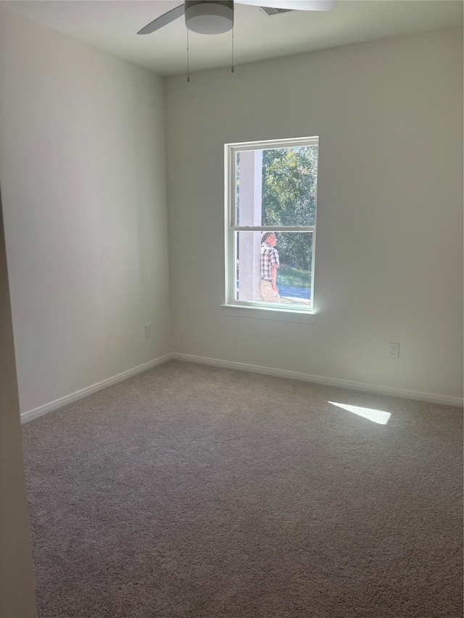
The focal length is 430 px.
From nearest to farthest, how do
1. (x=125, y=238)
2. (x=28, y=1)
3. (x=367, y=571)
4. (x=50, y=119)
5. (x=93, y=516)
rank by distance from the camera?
1. (x=367, y=571)
2. (x=93, y=516)
3. (x=28, y=1)
4. (x=50, y=119)
5. (x=125, y=238)

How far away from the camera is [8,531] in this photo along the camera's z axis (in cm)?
85

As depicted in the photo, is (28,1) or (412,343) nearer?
(28,1)

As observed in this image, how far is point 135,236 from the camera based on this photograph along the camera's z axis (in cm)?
392

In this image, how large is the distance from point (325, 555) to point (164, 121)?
384 centimetres

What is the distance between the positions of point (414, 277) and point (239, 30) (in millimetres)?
2198

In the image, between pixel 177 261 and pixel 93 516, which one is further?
pixel 177 261

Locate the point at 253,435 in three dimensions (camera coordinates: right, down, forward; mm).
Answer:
(143, 842, 2857)

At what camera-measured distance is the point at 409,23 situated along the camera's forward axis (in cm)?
289

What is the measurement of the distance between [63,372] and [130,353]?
2.55 ft

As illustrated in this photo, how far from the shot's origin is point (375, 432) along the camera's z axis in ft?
9.45

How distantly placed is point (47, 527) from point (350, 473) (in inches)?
62.4

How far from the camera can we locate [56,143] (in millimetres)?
3088

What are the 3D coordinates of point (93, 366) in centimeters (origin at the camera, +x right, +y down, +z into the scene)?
(-117, 49, 360)

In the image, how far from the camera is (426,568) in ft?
5.73

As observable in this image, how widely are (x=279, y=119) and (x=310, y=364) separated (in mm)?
2131

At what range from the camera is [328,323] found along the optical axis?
12.1ft

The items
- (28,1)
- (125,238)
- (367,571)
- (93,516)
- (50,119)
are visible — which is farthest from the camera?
(125,238)

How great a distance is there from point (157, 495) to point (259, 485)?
0.54m

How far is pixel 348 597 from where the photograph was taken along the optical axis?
1.61 metres

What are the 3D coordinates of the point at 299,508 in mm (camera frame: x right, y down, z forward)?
(335, 987, 2119)

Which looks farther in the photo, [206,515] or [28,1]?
[28,1]

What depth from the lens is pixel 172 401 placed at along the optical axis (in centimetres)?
342
